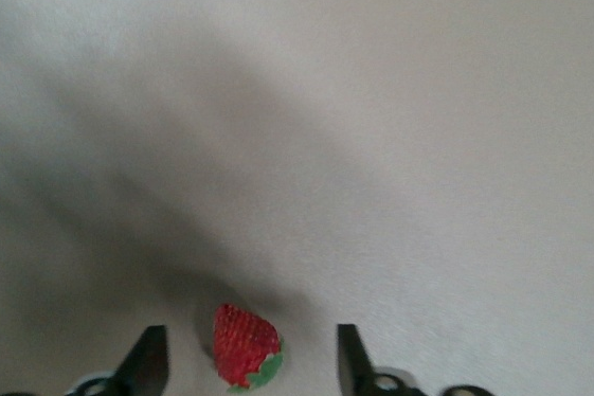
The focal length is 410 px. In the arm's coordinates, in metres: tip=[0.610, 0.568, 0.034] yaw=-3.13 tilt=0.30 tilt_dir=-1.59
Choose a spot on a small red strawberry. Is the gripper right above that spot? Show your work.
Small red strawberry: at (246, 348)
Where the gripper would land: (253, 333)
Gap right in the picture ≈ -0.004 m
Gap up in the picture ≈ -0.006 m
Picture right, in the arm's axes = (cos(yaw), sin(yaw)) = (cos(-3.13), sin(-3.13)) = (-1.000, -0.012)
Picture up, in the arm's axes = (-sin(yaw), cos(yaw)) = (0.012, -1.000)
Move = gap right × picture right + gap up × picture up = -0.004 × (-1.000, -0.012) + (-0.006) × (0.012, -1.000) = (0.004, 0.006) m
Goal = tip + move = (0.610, 0.568) + (0.004, 0.006) = (0.614, 0.574) m
Distance to move = √(0.004² + 0.006²) = 0.007 m
Lined up (within 0.02 m)? 0.007 < 0.02, so yes
